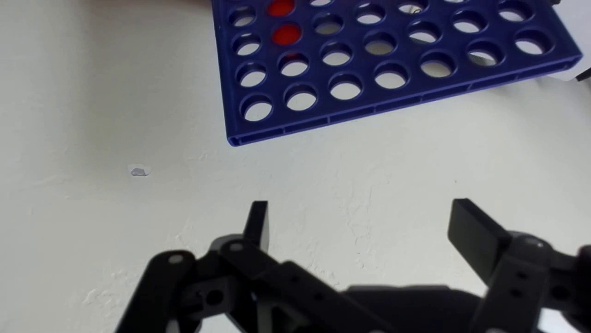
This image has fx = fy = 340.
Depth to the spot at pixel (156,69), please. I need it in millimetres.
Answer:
381 mm
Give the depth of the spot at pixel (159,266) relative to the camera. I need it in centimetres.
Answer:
10.1 cm
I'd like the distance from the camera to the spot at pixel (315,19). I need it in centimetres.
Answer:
28.2 cm
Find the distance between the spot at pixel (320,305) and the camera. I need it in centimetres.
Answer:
8.1 cm
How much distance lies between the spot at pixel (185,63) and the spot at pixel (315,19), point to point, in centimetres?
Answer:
19.0 cm
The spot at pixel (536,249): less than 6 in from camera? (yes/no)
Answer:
yes
